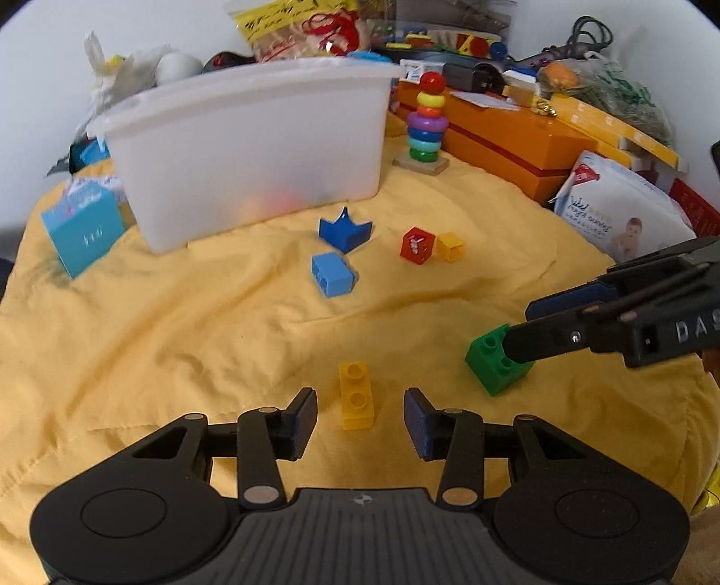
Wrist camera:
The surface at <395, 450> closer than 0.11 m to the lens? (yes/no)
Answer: no
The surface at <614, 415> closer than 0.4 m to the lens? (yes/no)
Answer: yes
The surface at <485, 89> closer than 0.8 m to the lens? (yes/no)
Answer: yes
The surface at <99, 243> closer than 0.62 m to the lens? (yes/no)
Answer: yes
